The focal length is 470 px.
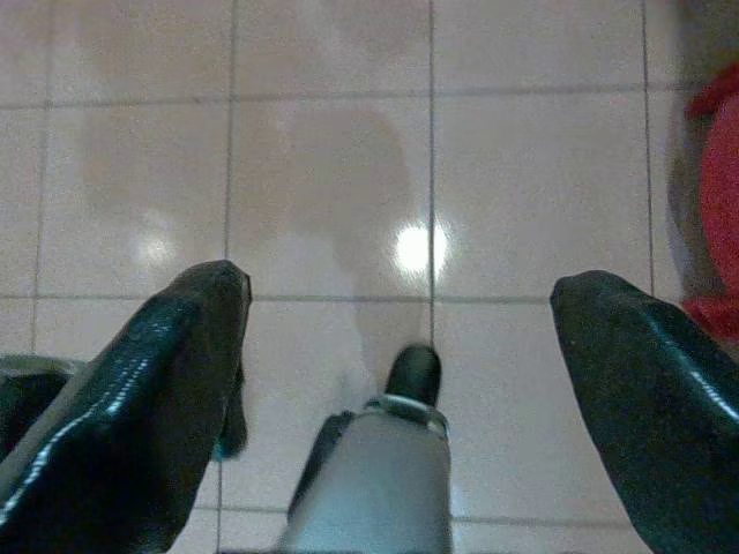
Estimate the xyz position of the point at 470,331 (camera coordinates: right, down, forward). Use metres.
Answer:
(0.134, 0.082, 0.629)

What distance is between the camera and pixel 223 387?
0.08 m

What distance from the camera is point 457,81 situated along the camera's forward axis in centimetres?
65.5

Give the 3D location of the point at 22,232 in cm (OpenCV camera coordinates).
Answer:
(-51.8, -5.7, 69.5)

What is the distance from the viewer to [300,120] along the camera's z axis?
2.198 ft

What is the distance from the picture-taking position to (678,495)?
0.06m

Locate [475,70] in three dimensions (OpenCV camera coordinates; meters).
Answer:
(0.146, -0.279, 0.653)

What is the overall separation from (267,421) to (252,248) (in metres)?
0.24

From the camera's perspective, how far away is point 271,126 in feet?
2.21

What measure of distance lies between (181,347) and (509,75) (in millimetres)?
683

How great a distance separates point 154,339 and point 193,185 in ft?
2.18

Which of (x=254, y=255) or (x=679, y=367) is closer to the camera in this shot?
(x=679, y=367)

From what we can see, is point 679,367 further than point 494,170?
No

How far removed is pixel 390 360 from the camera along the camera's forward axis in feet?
2.08

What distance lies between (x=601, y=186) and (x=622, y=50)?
0.629 feet

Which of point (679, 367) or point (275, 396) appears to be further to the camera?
point (275, 396)

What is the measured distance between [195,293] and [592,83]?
2.305ft

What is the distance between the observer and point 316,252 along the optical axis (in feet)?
2.15

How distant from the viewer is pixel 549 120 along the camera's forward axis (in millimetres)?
640

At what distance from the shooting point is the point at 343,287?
2.128 feet

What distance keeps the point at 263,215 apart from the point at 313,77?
210 mm
